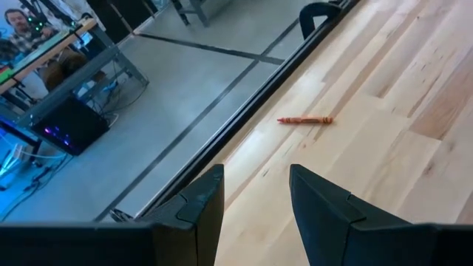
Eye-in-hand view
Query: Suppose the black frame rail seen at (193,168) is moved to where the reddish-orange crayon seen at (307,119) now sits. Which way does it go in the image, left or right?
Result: right
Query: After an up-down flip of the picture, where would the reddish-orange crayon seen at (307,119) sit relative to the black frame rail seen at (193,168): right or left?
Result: right
